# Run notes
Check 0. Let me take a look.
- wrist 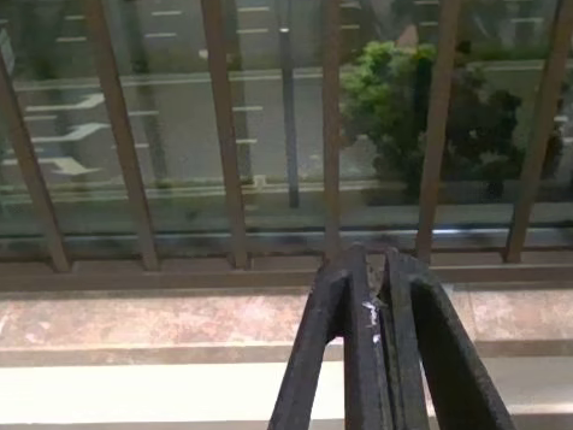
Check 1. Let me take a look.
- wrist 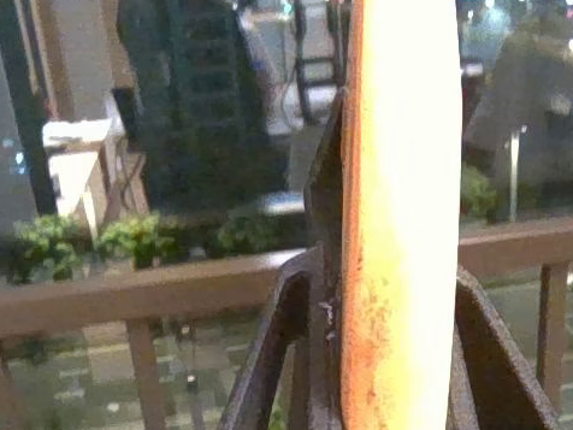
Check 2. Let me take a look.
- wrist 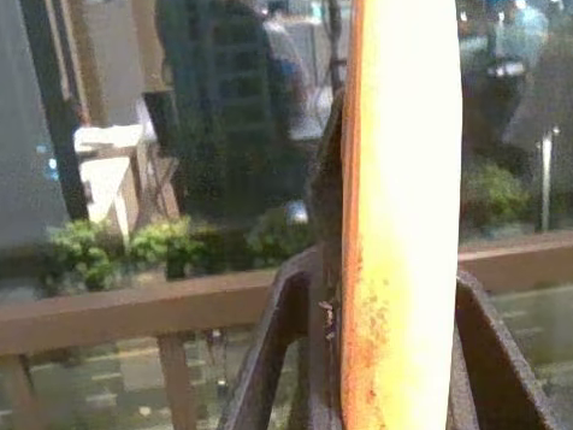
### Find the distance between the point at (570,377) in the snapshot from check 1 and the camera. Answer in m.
About 0.76m.

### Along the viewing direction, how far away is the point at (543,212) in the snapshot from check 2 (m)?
About 0.71m.

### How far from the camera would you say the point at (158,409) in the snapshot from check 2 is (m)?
About 0.65m.

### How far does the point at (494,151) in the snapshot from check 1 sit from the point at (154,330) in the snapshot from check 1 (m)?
About 0.36m.

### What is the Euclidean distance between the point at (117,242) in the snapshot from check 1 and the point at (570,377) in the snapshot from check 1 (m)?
About 0.46m.

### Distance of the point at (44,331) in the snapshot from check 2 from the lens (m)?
About 0.61m.

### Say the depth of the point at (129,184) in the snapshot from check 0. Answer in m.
About 1.01m.

